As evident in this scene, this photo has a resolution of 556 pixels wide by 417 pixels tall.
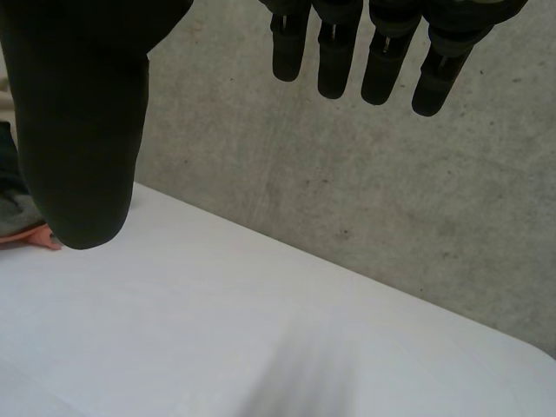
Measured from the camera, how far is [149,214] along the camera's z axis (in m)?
0.73

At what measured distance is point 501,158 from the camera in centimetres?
61.5

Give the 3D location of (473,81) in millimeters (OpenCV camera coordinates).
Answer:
(357, -224, 609)

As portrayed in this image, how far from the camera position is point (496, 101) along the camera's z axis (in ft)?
1.98

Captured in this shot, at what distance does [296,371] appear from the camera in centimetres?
40.4

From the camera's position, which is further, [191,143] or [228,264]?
[191,143]

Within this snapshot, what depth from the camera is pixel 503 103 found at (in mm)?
600

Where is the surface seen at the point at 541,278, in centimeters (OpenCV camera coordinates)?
(49.4, 13.5, 62.8)

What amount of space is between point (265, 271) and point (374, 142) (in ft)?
1.10

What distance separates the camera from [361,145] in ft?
2.29

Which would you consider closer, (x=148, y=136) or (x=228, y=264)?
(x=228, y=264)

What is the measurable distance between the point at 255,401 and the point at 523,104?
637 mm

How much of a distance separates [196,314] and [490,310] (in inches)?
22.63

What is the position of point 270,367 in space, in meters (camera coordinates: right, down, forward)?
(-0.005, 0.190, 0.399)

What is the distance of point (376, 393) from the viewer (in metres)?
0.41

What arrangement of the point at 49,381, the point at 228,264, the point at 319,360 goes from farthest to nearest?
the point at 228,264, the point at 319,360, the point at 49,381

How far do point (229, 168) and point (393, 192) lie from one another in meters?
0.37

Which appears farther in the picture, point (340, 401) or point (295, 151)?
point (295, 151)

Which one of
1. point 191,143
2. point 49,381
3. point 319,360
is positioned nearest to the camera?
point 49,381

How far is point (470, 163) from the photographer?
0.64m

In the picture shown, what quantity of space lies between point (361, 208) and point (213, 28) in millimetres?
515

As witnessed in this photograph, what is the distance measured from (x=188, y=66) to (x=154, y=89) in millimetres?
114

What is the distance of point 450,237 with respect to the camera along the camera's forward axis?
0.67 meters
